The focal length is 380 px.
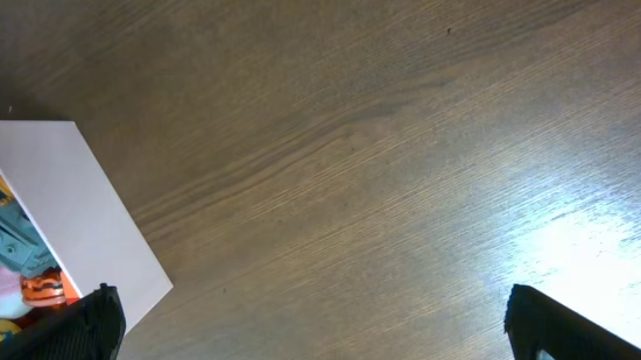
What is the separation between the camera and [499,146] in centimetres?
33.7

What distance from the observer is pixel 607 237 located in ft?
1.13

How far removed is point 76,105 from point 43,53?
0.06 m

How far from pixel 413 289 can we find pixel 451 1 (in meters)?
0.26

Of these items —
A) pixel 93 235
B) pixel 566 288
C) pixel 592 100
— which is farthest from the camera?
pixel 566 288

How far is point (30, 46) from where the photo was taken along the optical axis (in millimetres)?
340

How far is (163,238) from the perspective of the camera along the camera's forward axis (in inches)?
14.18

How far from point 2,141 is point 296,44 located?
23.9 centimetres

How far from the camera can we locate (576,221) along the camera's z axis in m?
0.34

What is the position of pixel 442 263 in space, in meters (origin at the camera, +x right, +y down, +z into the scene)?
(0.111, 0.077, 0.353)

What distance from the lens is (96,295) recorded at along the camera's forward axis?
8.5 cm

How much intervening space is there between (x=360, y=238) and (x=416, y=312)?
0.09m

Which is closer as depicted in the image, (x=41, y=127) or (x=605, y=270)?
(x=41, y=127)

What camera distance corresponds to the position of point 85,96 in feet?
1.13

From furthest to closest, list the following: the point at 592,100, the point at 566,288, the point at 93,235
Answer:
the point at 566,288
the point at 592,100
the point at 93,235

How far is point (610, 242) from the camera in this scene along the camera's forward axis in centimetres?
34.5

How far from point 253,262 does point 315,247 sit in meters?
0.06

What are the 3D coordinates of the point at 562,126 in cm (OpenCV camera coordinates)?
(20.9, -4.7, 33.2)

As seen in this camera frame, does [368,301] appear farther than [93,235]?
Yes

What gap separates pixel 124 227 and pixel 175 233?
0.05 metres

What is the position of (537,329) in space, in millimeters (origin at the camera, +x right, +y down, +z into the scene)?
(47, 32, 84)

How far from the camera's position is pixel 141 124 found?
34.6 centimetres

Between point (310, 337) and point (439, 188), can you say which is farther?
point (310, 337)
